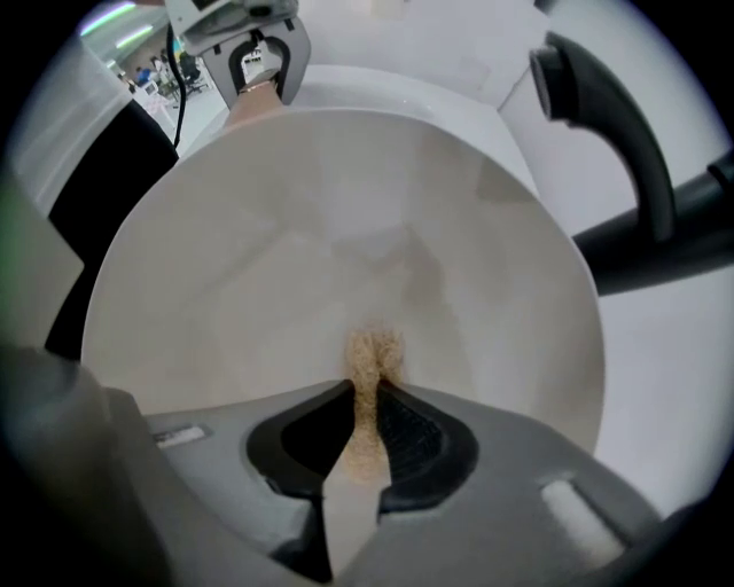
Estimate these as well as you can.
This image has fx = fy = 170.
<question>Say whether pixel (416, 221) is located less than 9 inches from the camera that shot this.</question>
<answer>Yes</answer>
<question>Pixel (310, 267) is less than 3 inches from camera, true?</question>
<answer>No</answer>
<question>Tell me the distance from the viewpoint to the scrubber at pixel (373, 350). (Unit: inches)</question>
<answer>4.5</answer>
